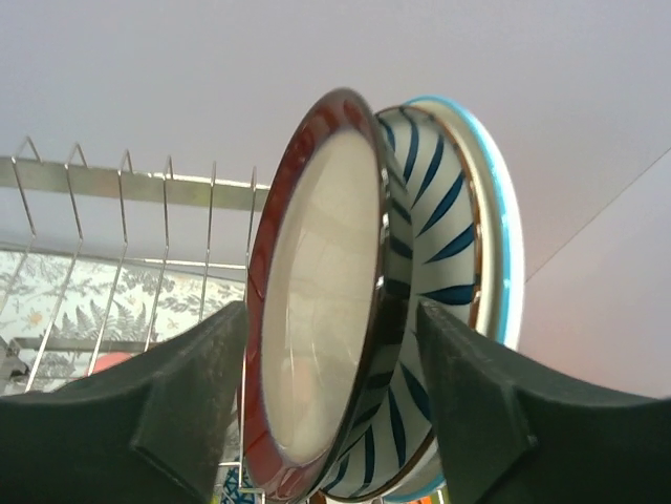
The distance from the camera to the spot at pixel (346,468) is 190 millimetres.
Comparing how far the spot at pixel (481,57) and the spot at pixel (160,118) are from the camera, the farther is the spot at pixel (160,118).
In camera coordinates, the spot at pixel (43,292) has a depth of 597 millimetres.
